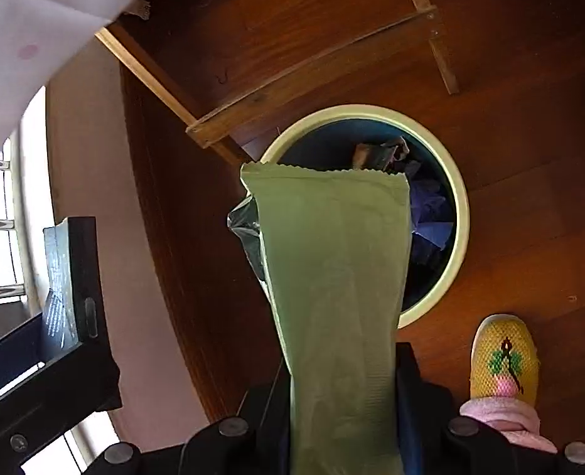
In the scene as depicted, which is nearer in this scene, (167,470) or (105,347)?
(167,470)

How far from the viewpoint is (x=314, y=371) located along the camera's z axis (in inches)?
3.76

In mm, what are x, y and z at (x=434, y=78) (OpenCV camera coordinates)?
(235, -276, 593)

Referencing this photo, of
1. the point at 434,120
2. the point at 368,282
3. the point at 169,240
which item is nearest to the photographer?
the point at 368,282

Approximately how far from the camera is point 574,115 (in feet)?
1.61

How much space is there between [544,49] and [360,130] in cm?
41.2

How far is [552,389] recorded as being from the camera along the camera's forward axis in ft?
1.69

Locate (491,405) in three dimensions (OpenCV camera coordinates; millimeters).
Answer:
(287, 250, 476)

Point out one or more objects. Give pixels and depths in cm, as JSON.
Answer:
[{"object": "green snack wrapper", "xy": [338, 307], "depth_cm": 9.8}]

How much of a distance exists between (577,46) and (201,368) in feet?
3.11

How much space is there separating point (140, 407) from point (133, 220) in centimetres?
35.7

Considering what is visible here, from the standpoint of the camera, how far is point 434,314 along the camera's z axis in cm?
60.6

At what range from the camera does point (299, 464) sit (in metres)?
0.09

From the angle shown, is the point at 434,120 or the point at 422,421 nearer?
the point at 422,421

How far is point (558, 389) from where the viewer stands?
510mm

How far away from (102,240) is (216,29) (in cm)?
53.6

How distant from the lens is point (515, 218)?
545 mm

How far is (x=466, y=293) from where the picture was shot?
0.58m
